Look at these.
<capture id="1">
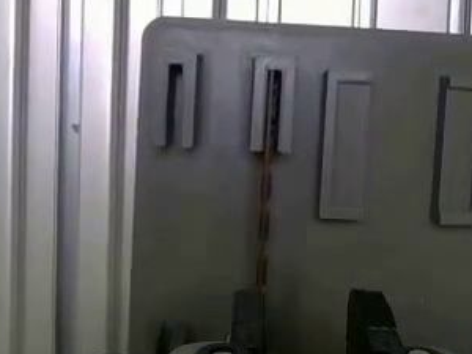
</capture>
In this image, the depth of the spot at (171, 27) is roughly 0.238 m.
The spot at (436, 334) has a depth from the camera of 0.256 m.
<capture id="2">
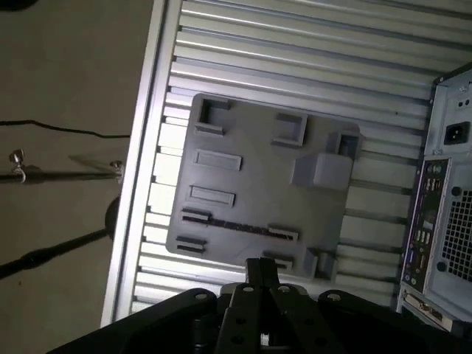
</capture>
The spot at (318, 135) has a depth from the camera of 0.370 m.
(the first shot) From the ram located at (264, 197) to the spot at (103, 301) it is 0.080 m.
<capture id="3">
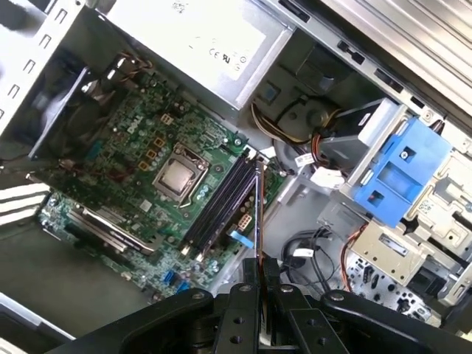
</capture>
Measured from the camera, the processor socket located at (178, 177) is 0.379 m away.
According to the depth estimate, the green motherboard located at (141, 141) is 0.379 m from the camera.
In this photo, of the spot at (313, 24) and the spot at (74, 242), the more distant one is the spot at (74, 242).
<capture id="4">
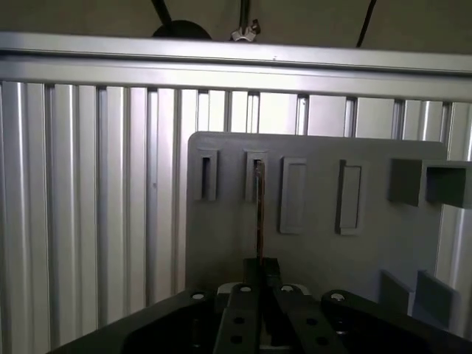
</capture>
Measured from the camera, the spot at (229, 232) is 0.230 m away.
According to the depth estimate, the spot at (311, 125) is 0.231 m from the camera.
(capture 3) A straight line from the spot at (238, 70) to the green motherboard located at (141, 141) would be 0.196 m long.
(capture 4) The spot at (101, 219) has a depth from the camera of 0.235 m.
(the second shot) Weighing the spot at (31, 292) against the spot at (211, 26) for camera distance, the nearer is the spot at (211, 26).
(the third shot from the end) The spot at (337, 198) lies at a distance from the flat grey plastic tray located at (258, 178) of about 0.105 m.
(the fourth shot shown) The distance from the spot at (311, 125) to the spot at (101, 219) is 0.185 m.
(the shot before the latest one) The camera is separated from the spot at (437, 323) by 0.247 m.
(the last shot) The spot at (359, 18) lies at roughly 1.071 m from the camera.
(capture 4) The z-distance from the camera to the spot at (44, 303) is 0.239 m.
